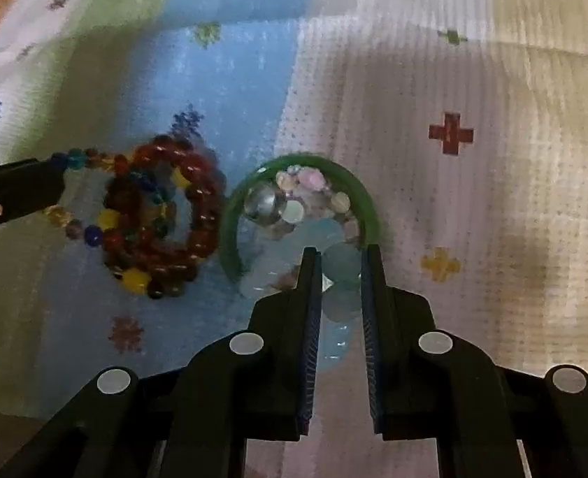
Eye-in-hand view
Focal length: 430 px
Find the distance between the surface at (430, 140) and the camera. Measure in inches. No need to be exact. 7in
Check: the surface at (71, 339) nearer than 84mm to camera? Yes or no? no
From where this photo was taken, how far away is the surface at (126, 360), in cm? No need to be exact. 20cm
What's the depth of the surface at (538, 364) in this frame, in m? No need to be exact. 0.15m
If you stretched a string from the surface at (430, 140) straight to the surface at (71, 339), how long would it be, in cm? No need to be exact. 21cm
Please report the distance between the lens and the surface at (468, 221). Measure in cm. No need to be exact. 17cm
